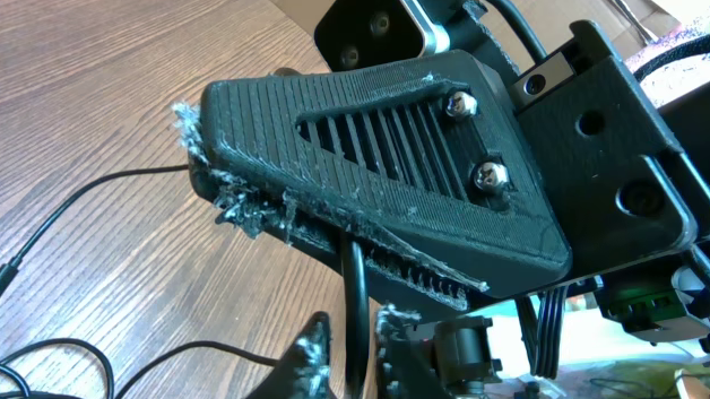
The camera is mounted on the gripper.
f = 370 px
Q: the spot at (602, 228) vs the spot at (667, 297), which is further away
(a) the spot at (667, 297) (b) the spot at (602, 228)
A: a
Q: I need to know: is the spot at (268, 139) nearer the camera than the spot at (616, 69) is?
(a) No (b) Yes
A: b
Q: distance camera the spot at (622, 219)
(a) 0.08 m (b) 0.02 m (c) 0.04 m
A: a
